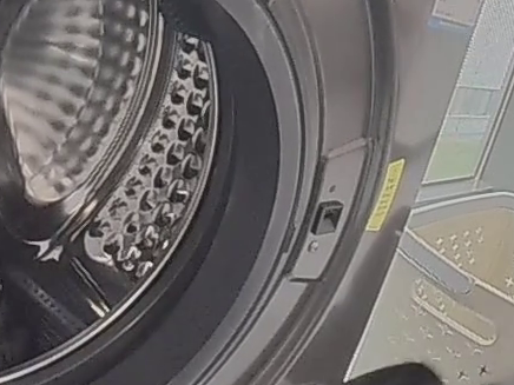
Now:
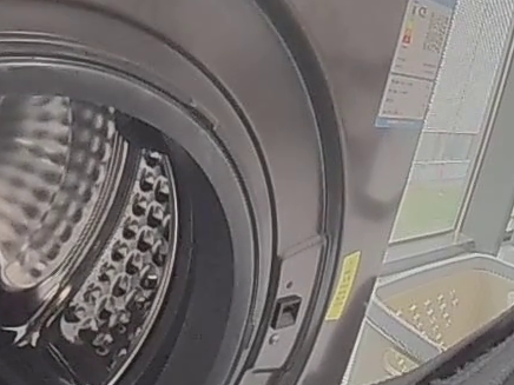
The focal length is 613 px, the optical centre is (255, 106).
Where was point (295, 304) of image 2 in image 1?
[336, 211]
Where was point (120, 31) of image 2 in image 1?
out of view
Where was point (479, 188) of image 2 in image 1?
[501, 137]
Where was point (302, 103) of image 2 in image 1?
out of view
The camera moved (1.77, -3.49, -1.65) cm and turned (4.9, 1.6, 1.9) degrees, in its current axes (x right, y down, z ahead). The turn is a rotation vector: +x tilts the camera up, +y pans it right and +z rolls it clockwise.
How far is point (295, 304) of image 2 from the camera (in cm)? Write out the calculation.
Match in image 1: (336, 211)
Lens distortion: too large to triangulate
Estimated depth: about 40.7 cm
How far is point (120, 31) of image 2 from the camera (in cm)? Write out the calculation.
Match in image 1: out of view, so can't triangulate
Estimated depth: about 26.5 cm
